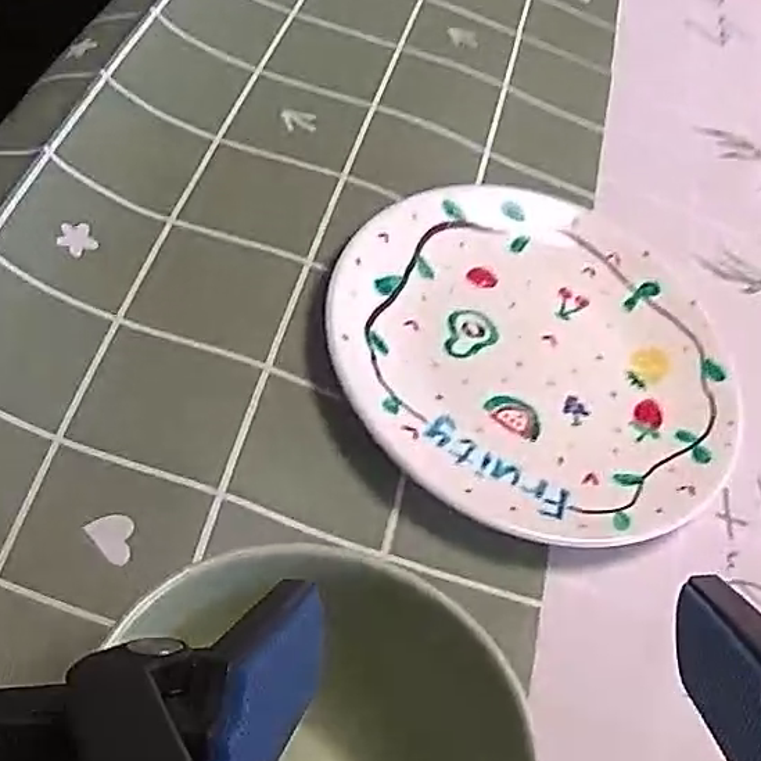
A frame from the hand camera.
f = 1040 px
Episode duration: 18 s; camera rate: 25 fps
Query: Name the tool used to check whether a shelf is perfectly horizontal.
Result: A spirit level
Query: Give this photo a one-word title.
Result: Tableware
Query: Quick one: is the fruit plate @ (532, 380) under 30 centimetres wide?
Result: yes
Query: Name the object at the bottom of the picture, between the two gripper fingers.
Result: It is a pale green bowl.
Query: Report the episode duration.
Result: 18 s
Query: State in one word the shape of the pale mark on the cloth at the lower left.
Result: Heart
